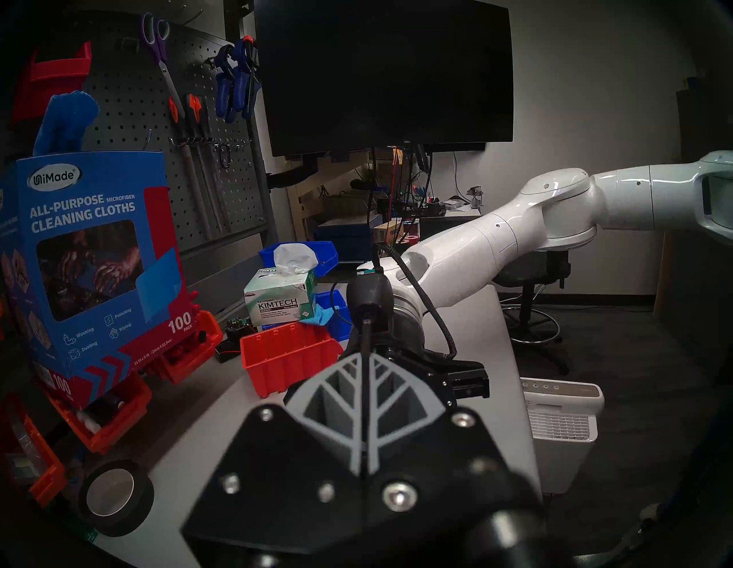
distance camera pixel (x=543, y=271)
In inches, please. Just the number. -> 58.9
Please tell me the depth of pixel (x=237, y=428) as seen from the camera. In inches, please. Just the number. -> 15.3
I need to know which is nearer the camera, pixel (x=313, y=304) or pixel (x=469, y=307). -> pixel (x=313, y=304)
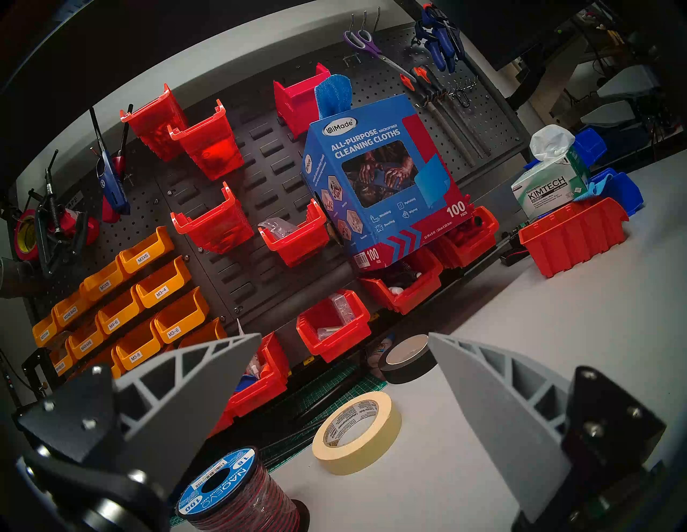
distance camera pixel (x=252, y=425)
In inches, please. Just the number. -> 20.2
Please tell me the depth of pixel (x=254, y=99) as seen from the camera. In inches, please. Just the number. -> 23.2
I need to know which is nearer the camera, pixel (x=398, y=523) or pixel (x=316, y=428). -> pixel (x=398, y=523)
